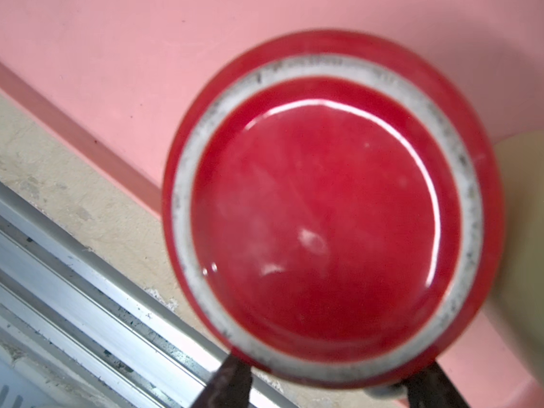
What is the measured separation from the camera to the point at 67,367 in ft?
0.753

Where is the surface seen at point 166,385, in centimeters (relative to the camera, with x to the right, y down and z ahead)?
(-6.0, 10.0, 21.3)

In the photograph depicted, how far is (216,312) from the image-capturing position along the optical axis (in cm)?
8.2

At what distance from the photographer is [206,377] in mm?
204

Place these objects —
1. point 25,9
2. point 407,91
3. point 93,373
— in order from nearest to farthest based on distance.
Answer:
point 407,91
point 25,9
point 93,373

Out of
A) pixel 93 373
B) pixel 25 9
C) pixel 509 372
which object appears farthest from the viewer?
pixel 93 373

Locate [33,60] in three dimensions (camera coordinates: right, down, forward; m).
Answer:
(-0.124, -0.072, 0.194)

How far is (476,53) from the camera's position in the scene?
0.123 meters

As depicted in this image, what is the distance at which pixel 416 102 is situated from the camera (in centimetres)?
6.0

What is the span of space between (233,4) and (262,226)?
0.400ft

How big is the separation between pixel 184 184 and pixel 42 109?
15.5 centimetres

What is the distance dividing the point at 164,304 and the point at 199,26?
0.464 feet

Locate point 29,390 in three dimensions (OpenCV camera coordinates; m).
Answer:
(-0.147, 0.108, 0.240)

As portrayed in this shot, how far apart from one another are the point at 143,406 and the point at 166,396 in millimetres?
17

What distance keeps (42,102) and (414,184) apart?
204 millimetres

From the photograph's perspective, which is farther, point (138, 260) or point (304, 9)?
point (138, 260)

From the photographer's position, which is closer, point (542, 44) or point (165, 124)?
point (542, 44)

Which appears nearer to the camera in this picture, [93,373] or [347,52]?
[347,52]

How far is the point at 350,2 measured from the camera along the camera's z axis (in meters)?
0.136

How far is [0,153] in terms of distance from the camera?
217 millimetres

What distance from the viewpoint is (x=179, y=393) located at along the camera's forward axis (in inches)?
8.32

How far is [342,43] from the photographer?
0.063m

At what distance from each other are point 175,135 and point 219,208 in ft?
0.062
